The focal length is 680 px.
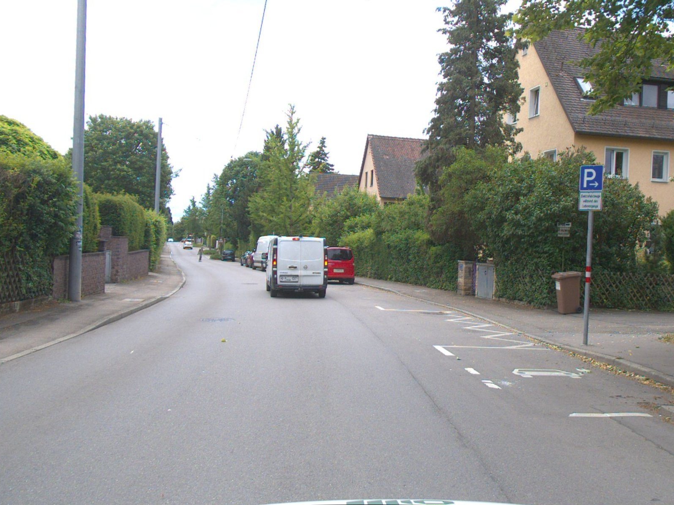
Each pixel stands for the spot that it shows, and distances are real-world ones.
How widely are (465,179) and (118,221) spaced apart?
13856 millimetres

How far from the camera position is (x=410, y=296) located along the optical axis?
24753 mm

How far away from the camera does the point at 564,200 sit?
18204 millimetres

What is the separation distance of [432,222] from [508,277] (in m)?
6.08

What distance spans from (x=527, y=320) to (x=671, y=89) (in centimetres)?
626

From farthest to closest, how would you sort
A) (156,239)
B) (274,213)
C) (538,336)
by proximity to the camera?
(274,213)
(156,239)
(538,336)

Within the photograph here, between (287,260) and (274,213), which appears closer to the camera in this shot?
(287,260)

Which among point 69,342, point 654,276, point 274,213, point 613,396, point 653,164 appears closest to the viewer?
point 613,396

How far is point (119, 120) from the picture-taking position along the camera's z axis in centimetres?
5866

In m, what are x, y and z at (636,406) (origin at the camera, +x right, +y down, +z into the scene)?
(3.17, 1.56, 7.10)

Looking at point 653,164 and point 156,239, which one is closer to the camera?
point 653,164

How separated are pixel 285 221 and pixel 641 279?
166 ft

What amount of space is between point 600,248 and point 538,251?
5.86ft

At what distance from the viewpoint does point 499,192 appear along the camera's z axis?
20.5m

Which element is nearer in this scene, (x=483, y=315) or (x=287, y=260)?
(x=483, y=315)

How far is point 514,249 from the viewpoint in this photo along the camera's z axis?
20.4m

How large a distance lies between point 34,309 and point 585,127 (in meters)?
20.7

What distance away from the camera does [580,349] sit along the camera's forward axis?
11.1 meters

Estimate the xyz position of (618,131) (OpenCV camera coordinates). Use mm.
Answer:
(10968, -4503, 26089)

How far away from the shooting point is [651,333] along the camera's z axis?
13822 millimetres

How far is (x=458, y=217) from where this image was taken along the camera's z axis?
25444 mm

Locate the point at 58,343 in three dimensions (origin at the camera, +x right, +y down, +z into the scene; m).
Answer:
(-4.84, 1.51, 12.05)

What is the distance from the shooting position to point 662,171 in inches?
1088
